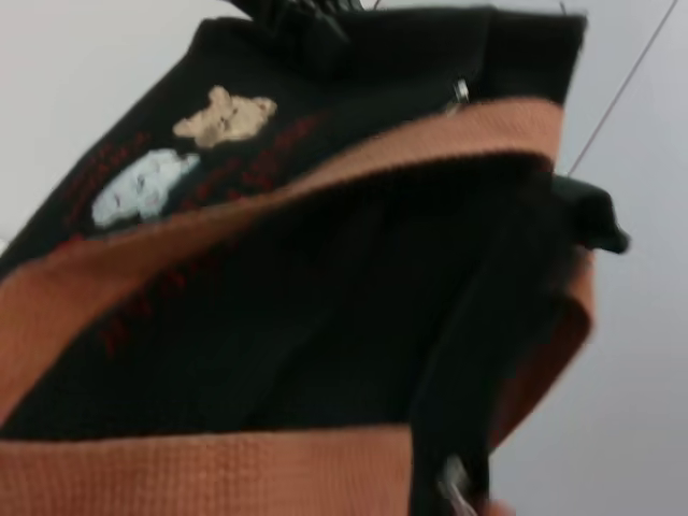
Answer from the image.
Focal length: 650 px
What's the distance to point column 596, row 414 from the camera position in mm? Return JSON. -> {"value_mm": 630}
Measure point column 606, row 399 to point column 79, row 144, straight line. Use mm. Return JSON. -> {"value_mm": 638}
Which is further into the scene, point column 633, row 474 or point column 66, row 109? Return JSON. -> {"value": "point column 66, row 109"}
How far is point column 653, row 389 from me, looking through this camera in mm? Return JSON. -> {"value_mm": 617}
